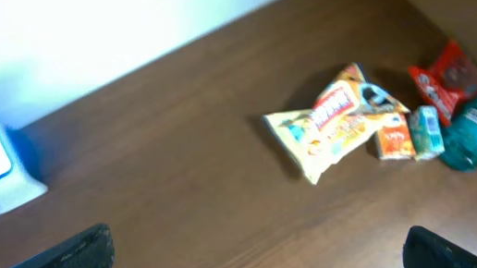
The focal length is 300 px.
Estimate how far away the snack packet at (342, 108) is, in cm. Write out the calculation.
Physical size ≈ 18.0 cm
Opposite edges: (287, 152), (373, 85)
Size in the image = √((373 − 287)² + (152 − 85)²) = 109 px
Depth = focal length × physical size ÷ size in the image = 300 × 18.0 ÷ 109 = 49.5 cm
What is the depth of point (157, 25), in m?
0.53
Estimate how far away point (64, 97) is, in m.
0.55
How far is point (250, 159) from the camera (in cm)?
51.3
